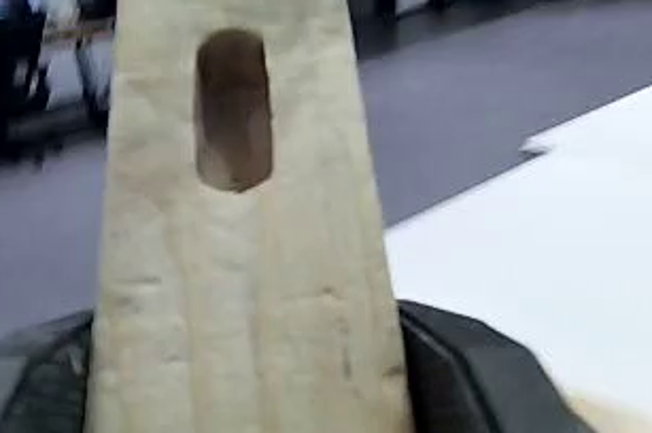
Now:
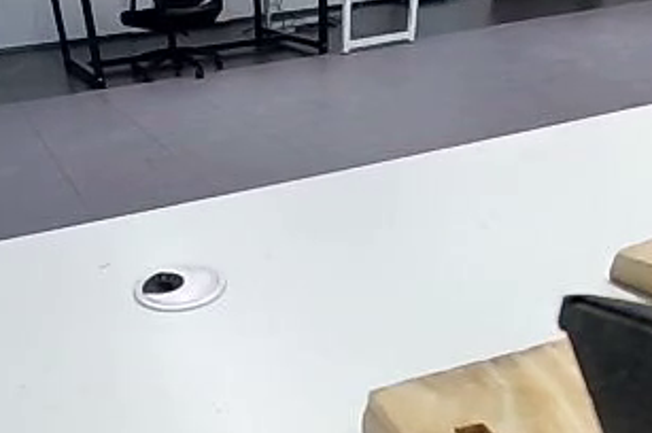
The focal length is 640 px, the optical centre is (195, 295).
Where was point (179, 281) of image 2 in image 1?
out of view
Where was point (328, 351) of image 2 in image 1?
out of view
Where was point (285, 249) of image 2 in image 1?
hidden
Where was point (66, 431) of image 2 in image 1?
out of view
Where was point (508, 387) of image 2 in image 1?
out of view
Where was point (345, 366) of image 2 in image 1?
out of view
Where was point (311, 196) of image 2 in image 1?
hidden
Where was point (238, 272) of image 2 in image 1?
out of view
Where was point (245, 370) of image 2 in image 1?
out of view
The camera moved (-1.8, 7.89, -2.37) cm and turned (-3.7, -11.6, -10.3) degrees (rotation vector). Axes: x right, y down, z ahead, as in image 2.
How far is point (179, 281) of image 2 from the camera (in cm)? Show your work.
Same point in image 1: out of view, so can't triangulate
Depth by eye ~ 44.7 cm
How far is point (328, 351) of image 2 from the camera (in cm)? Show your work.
Same point in image 1: out of view, so can't triangulate
Depth by eye ~ 37.7 cm
